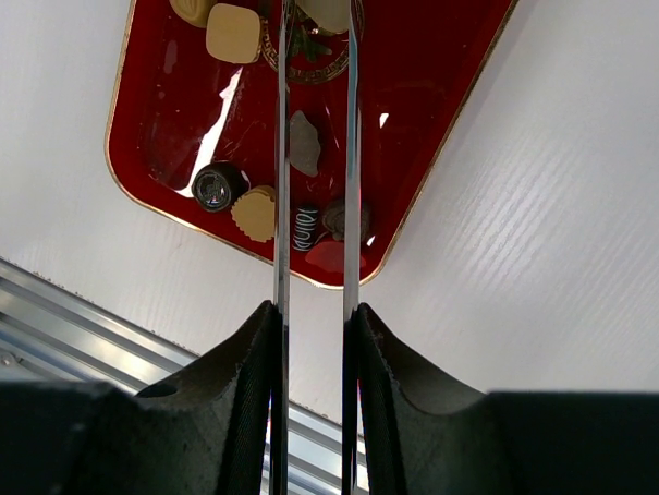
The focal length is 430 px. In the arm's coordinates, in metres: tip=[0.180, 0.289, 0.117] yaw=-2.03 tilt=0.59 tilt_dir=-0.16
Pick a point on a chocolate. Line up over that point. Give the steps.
Chocolate: at (233, 31)
Spot straight below the gripper: (350, 247)
Gap right in the image ≈ -0.059 m
Gap up in the image ≈ 0.106 m
Image right, in the arm's axes = (cos(yaw), sin(yaw)) = (cos(-2.03), sin(-2.03)) = (-0.443, -0.896)
Image up, in the arm's axes = (-sin(yaw), cos(yaw)) = (0.896, -0.443)
Move = gap right × image right + gap up × image up = -0.059 × (-0.443, -0.896) + 0.106 × (0.896, -0.443) = (0.121, 0.006) m
Target = tip + move = (0.180, 0.289) + (0.121, 0.006) = (0.301, 0.295) m
Length of the move = √(0.121² + 0.006²) = 0.121 m
Lined up already (within 0.02 m)? 0.121 ≥ 0.02, so no
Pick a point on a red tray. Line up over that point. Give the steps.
Red tray: at (431, 98)
Spot straight below the gripper: (350, 247)
Gap right in the image ≈ 0.037 m
Gap up in the image ≈ 0.075 m
Image right, in the arm's axes = (cos(yaw), sin(yaw)) = (cos(-2.03), sin(-2.03)) = (-0.443, -0.896)
Image up, in the arm's axes = (-sin(yaw), cos(yaw)) = (0.896, -0.443)
Move = gap right × image right + gap up × image up = 0.037 × (-0.443, -0.896) + 0.075 × (0.896, -0.443) = (0.051, -0.066) m
Target = tip + move = (0.180, 0.289) + (0.051, -0.066) = (0.231, 0.223) m
Length of the move = √(0.051² + (-0.066)²) = 0.083 m
Lined up already (within 0.02 m)? 0.083 ≥ 0.02, so no
